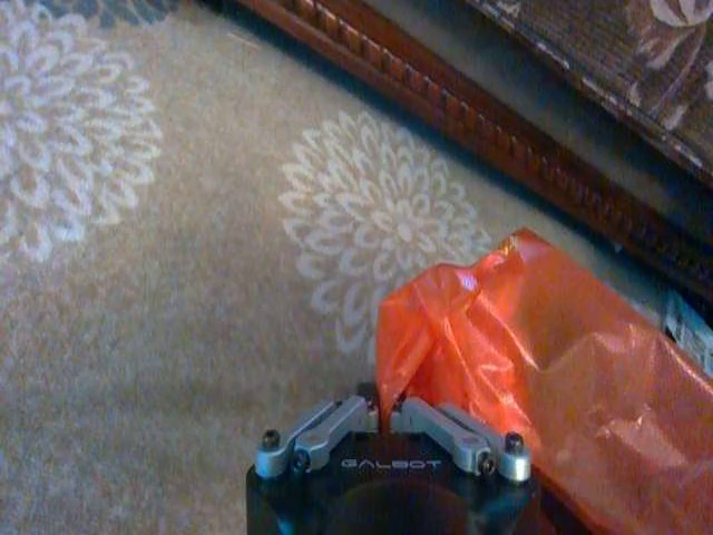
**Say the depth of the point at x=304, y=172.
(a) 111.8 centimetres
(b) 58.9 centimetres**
(b) 58.9 centimetres

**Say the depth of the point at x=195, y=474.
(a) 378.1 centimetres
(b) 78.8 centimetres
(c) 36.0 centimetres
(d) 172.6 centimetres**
(c) 36.0 centimetres

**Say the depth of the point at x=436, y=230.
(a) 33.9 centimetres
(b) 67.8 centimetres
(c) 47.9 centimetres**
(b) 67.8 centimetres

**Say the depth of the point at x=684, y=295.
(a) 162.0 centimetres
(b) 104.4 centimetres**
(b) 104.4 centimetres

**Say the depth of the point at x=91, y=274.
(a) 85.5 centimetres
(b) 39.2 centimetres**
(b) 39.2 centimetres

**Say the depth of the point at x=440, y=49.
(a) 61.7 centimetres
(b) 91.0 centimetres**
(a) 61.7 centimetres

